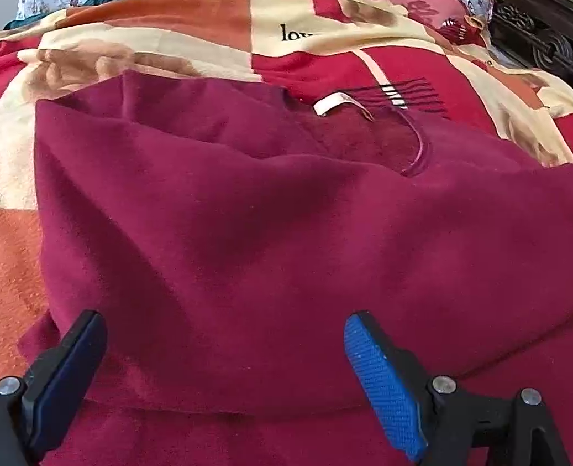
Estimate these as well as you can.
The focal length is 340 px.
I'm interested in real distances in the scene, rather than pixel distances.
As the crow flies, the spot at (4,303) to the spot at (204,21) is 37.2 centimeters.
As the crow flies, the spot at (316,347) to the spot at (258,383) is 2.8 centimeters.
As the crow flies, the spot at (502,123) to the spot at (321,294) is 34.0 centimeters.
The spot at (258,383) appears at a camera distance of 13.0 centimeters.
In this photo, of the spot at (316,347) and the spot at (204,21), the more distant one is the spot at (204,21).
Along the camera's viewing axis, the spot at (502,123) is 32.8 centimeters out.
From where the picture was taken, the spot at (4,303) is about 13.5 centimeters away.
